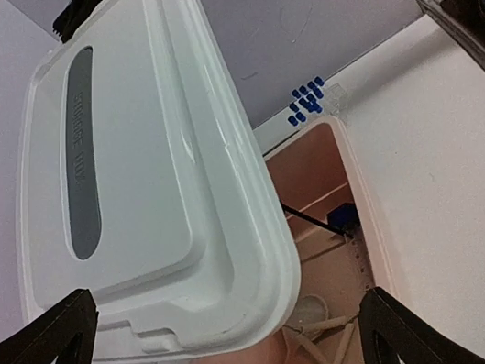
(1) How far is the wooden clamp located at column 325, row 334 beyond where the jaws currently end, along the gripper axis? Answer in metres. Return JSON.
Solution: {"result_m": 0.135}
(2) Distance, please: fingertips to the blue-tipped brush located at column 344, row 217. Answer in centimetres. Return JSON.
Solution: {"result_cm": 31.8}
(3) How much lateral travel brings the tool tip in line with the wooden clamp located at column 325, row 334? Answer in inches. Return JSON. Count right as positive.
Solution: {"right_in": 4.6}
